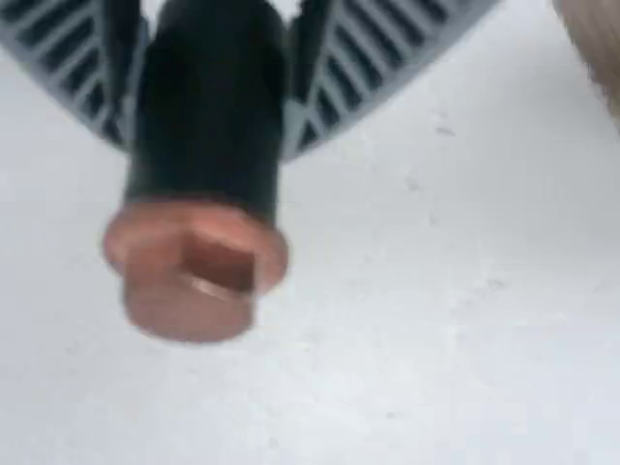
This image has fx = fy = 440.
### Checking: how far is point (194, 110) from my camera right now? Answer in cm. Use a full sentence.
The estimated depth of point (194, 110) from the camera is 10.3 centimetres.

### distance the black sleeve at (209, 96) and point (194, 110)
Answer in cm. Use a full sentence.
A straight line from the black sleeve at (209, 96) to point (194, 110) would be 0.6 centimetres long.

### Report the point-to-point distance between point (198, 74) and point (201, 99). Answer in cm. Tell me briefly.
Straight-line distance, point (198, 74) to point (201, 99): 0.8 centimetres.

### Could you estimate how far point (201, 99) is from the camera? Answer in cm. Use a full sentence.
Relative to the camera, point (201, 99) sits at a depth of 10.4 centimetres.

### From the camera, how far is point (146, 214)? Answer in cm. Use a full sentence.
The estimated depth of point (146, 214) from the camera is 9.4 centimetres.

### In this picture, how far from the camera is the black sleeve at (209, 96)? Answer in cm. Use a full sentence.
Judging by eye, the black sleeve at (209, 96) is 10.5 centimetres from the camera.

